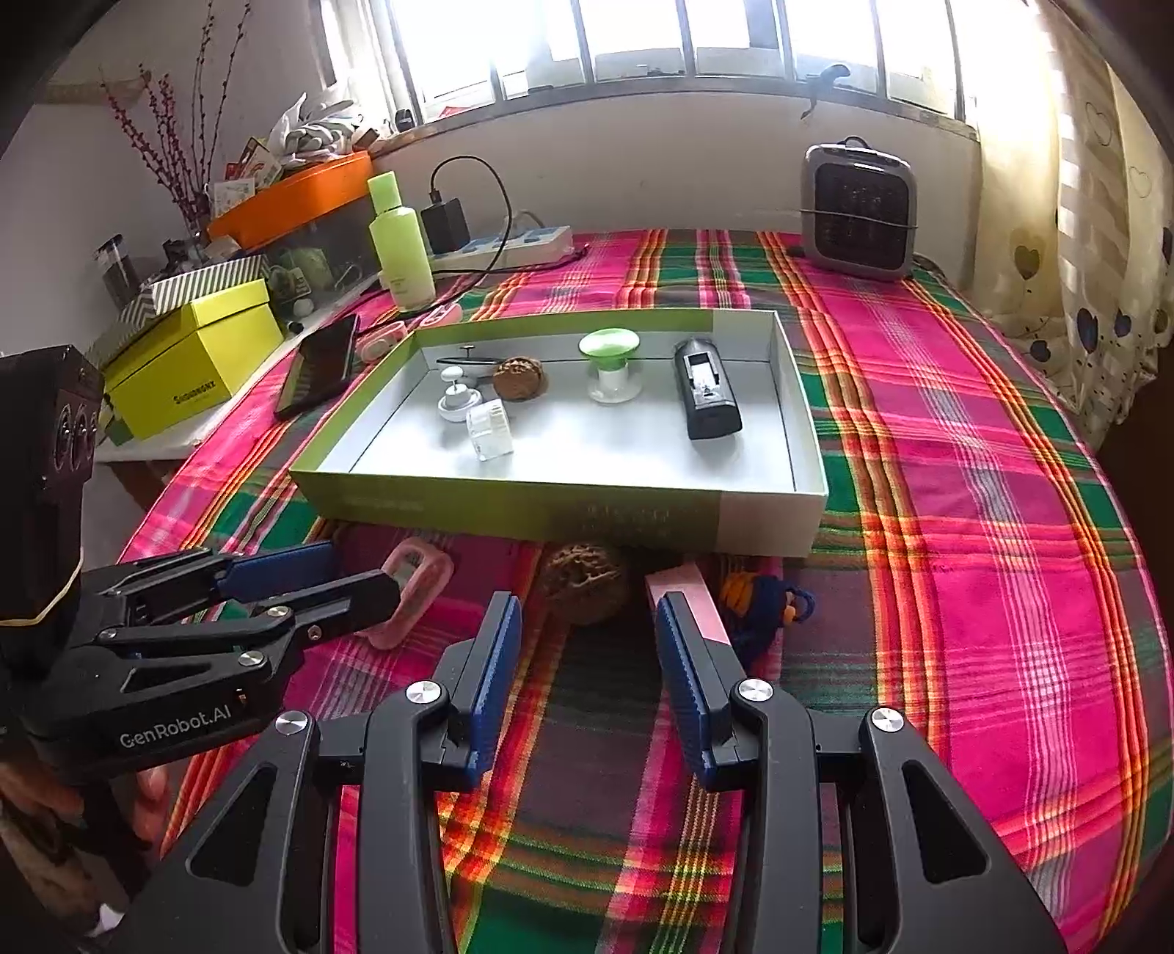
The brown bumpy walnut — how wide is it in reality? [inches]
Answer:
1.2 inches
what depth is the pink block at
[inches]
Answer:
5.2 inches
